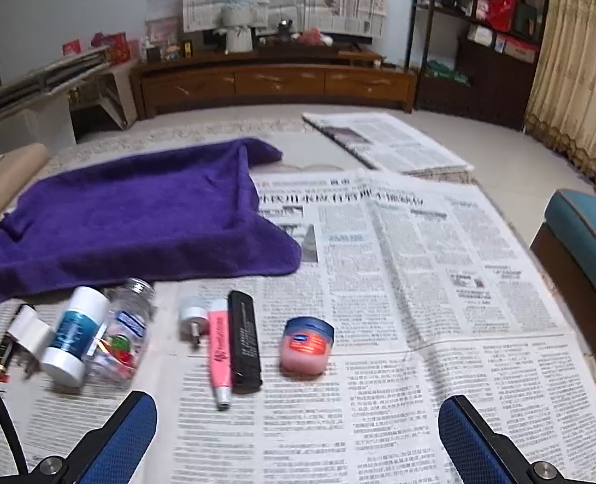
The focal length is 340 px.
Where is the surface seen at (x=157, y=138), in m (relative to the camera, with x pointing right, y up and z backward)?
(-0.261, 0.203, -0.577)

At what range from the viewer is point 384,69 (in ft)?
6.567

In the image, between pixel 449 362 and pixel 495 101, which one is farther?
pixel 495 101

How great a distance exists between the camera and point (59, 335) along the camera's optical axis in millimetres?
197

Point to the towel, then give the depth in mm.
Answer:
(137, 222), 353 mm

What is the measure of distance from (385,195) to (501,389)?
26.1 cm

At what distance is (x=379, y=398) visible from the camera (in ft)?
0.678

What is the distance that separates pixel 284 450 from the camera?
177mm

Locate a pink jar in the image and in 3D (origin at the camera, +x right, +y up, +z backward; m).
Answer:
(307, 345), at (0.006, -0.069, -0.218)

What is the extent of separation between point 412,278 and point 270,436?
184mm

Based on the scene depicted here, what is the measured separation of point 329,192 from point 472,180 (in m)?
0.243

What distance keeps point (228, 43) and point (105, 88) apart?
0.827m

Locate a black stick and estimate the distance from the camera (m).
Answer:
(244, 340), 0.225 m

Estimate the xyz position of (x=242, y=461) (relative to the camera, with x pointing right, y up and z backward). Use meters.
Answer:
(-0.034, -0.131, -0.171)

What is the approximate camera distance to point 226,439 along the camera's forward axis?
7.15 inches

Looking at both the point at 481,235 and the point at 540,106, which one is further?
the point at 540,106

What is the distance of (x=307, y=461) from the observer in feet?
0.565

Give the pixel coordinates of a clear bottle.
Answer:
(124, 334)

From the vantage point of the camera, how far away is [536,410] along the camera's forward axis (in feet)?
0.613

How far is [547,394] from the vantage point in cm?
19.7

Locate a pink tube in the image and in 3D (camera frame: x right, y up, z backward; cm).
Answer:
(219, 353), at (-5.5, -7.6, -22.0)

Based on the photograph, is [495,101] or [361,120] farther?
[495,101]
